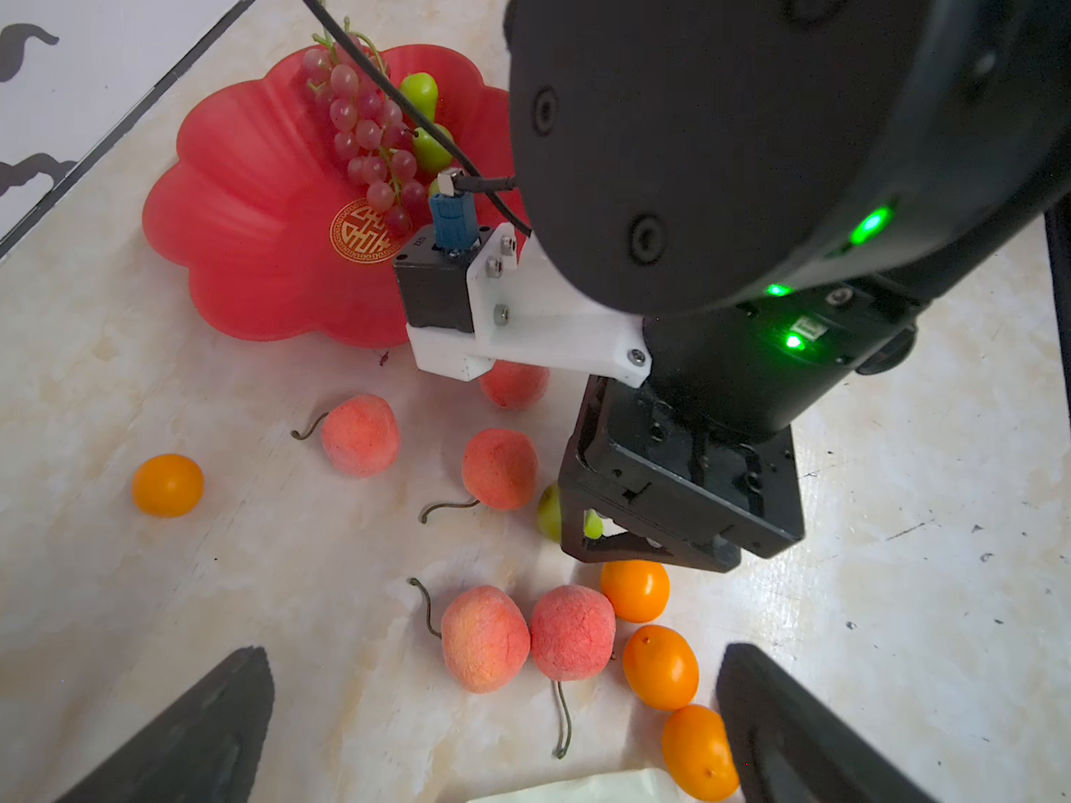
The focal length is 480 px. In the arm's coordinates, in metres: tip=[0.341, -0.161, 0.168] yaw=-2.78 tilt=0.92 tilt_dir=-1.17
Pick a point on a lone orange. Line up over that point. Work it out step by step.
Lone orange: at (169, 484)
Going straight down, the gripper lands at: (500, 662)
Gap right in the picture ≈ -0.173 m
Gap up in the picture ≈ 0.078 m
Picture right, in the arm's axes = (cos(yaw), sin(yaw)) = (cos(-2.78), sin(-2.78)) = (-0.935, -0.354)
Picture up, in the arm's axes = (-sin(yaw), cos(yaw)) = (0.354, -0.935)
Move = gap right · picture right + gap up · picture up = -0.173 · (-0.935, -0.354) + 0.078 · (0.354, -0.935) = (0.189, -0.012) m
Target = tip + move = (0.341, -0.161) + (0.189, -0.012) = (0.530, -0.173) m
Distance to move = √(0.189² + (-0.012)²) = 0.189 m
Lined up before the move (within 0.02 m)? 0.189 ≥ 0.02, so no
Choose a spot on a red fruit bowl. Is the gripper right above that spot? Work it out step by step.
Red fruit bowl: at (258, 220)
Going straight down, the gripper lands at: (500, 662)
Gap right in the picture ≈ -0.170 m
Gap up in the picture ≈ 0.264 m
Picture right, in the arm's axes = (cos(yaw), sin(yaw)) = (cos(-2.78), sin(-2.78)) = (-0.935, -0.354)
Picture up, in the arm's axes = (-sin(yaw), cos(yaw)) = (0.354, -0.935)
Move = gap right · picture right + gap up · picture up = -0.170 · (-0.935, -0.354) + 0.264 · (0.354, -0.935) = (0.252, -0.187) m
Target = tip + move = (0.341, -0.161) + (0.252, -0.187) = (0.593, -0.348) m
Distance to move = √(0.252² + (-0.187)²) = 0.314 m
Lined up (within 0.02 m)? 0.314 ≥ 0.02, so no
